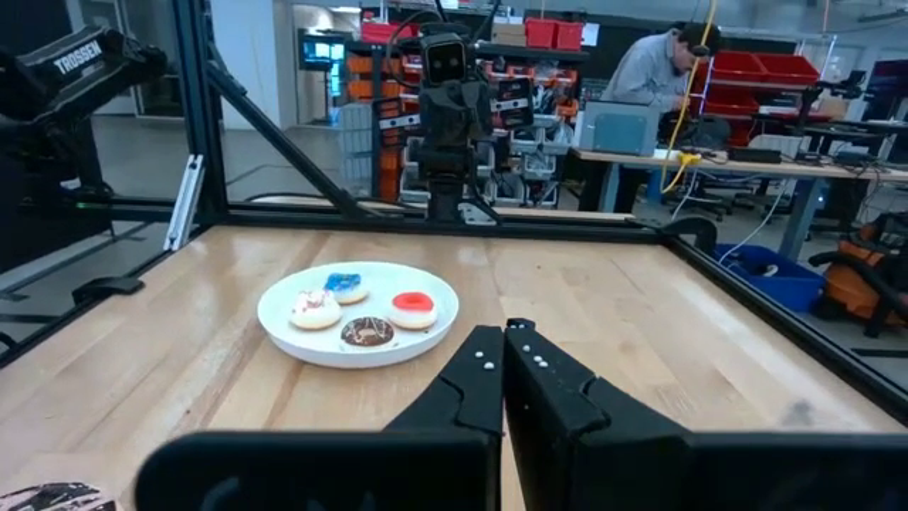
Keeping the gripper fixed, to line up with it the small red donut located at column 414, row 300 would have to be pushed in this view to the right.
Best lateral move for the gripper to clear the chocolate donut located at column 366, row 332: right.
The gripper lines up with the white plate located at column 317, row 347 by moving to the left.
